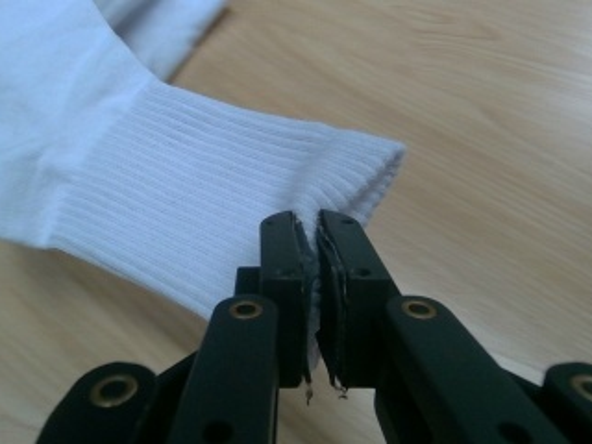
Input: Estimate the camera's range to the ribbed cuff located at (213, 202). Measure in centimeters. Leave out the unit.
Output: 11.4
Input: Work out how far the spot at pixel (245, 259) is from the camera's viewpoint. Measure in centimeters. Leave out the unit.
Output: 10.0
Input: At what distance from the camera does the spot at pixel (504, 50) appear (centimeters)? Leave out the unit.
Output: 21.4
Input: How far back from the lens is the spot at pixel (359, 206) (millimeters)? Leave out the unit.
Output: 111
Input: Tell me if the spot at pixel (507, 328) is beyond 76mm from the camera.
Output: Yes
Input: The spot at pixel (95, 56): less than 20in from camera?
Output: Yes
